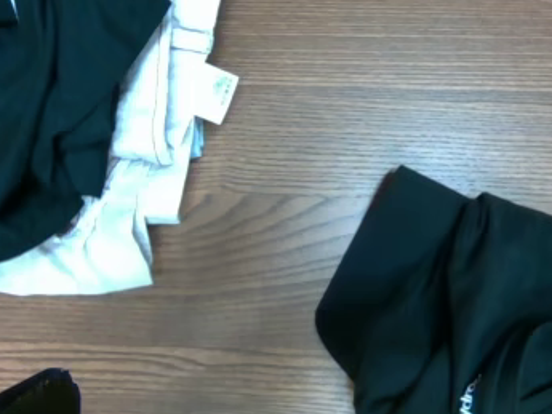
Input: i need the depth for point (x=442, y=291)
(Unit: mm)
Output: 375mm
Input: If I'm looking through this camera, how far away is point (x=223, y=403) (mm)?
Output: 409mm
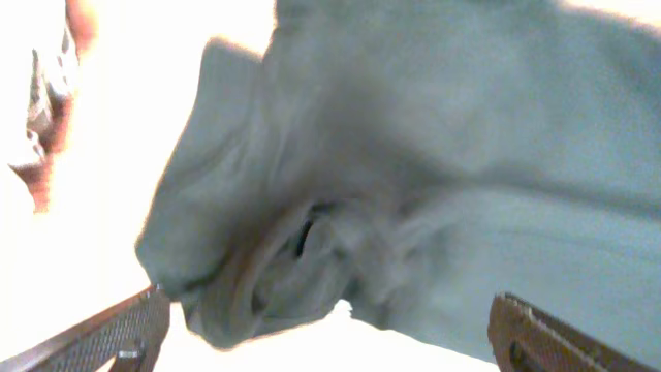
Input: i need the depth for point (x=108, y=51)
(Unit: mm)
Output: 260mm
Input: If I'm looking through this camera, how far away is point (x=484, y=40) (mm)?
Output: 247mm
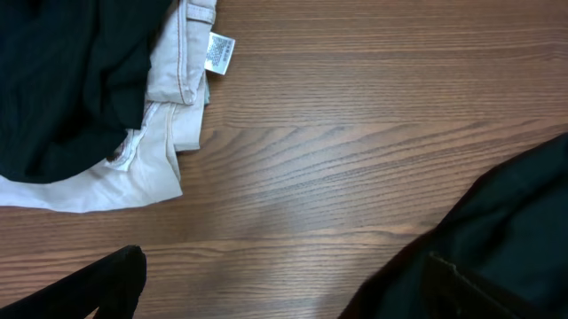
Input: i need the depth for point (x=46, y=221)
(Unit: mm)
Output: 300mm
Input: If I'm looking through this camera, how far away is point (x=218, y=123) (mm)?
Output: 328mm
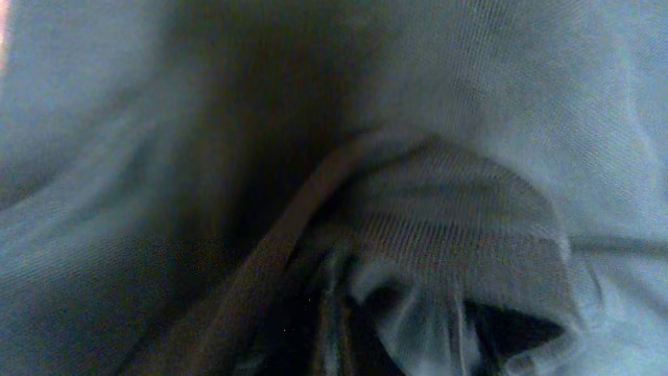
Input: i need the depth for point (x=45, y=159)
(Unit: mm)
Output: 102mm
Input: If I'm looking through this camera, how far away is point (x=613, y=267) (mm)?
Output: 124mm
